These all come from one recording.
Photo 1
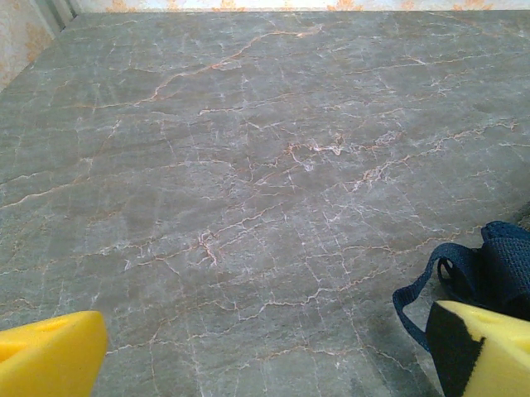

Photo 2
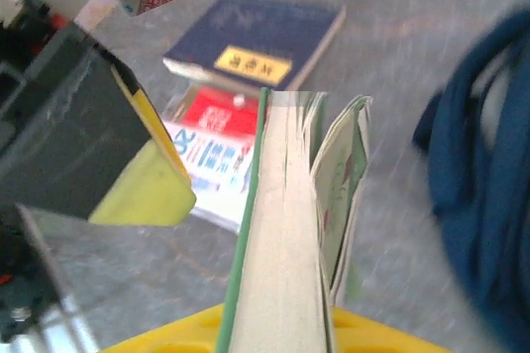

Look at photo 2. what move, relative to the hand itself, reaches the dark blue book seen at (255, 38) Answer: 2.7 centimeters left / 1.9 centimeters up / 39.3 centimeters forward
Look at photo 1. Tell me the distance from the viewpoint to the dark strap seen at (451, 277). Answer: 16.1 centimeters
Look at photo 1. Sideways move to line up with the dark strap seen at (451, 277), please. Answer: 9.3 centimeters right
